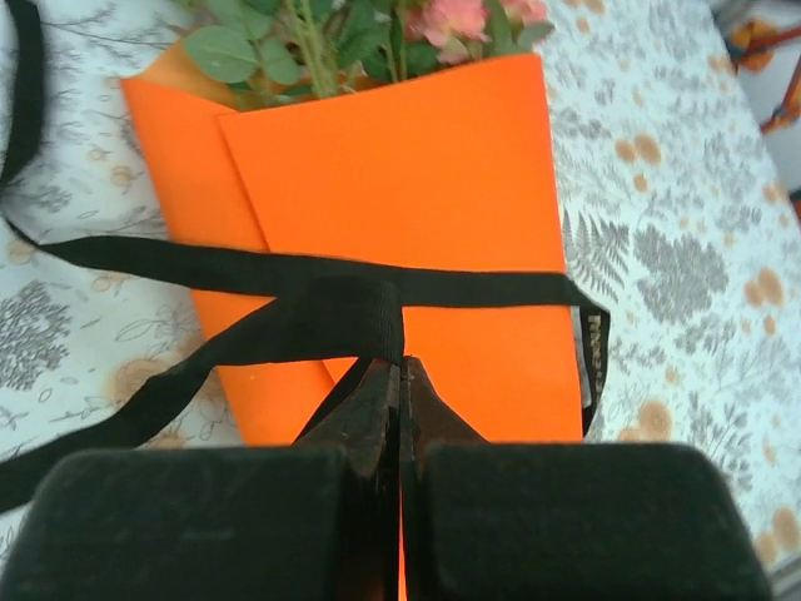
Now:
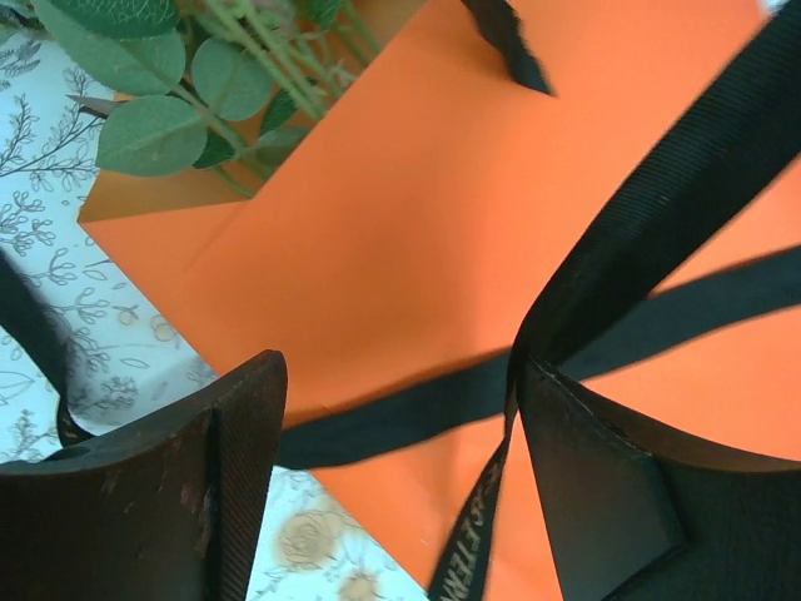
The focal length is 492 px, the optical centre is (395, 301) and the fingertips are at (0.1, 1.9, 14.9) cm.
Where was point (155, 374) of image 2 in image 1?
[92, 202]
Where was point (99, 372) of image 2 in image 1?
[43, 176]
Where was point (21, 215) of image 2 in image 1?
[58, 56]
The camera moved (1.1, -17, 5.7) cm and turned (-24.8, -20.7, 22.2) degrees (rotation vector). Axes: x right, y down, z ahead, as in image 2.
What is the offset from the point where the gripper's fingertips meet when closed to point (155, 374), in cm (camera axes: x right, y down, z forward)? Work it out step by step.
Match in image 1: (92, 202)
Lens distortion: small
Without the rotation = (92, 202) rotated by (24.8, 20.7, -22.2) degrees = (221, 82)
Parallax in y = 82 − 374 = -292 px
Pixels from centre = 82 − 301 = -219 px
Depth = (focal length × move down − pixels from centre × move ahead) ÷ parallax = (492 × (-17) − (-219) × 5.7) ÷ (-292) = (-8364 − (-1248.3)) ÷ (-292) = -7115.7 ÷ (-292) = 24.4 cm
Right of the camera ≈ -12.0 cm
Down from the camera ≈ 3.7 cm
From the fingertips = (right, down, depth) − fingertips = (-12.0, 3.7, 24.4) − (0.1, 1.9, 14.9) = (-12.1, 1.8, 9.5) cm
Is that point where the fingertips would close? no
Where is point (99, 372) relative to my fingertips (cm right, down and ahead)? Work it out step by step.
Match in image 1: (43, 176)
Lens distortion: small
Without the rotation = (43, 176) rotated by (24.8, 20.7, -22.2) degrees = (174, 79)
Parallax in y = 79 − 372 = -293 px
Pixels from centre = 79 − 301 = -222 px
Depth = (focal length × move down − pixels from centre × move ahead) ÷ parallax = (492 × (-17) − (-222) × 5.7) ÷ (-293) = (-8364 − (-1265.4)) ÷ (-293) = -7098.6 ÷ (-293) = 24.2 cm
Right of the camera ≈ -14.8 cm
Down from the camera ≈ 3.5 cm
From the fingertips = (right, down, depth) − fingertips = (-14.8, 3.5, 24.2) − (0.1, 1.9, 14.9) = (-14.9, 1.6, 9.3) cm
Is that point where the fingertips would close? no
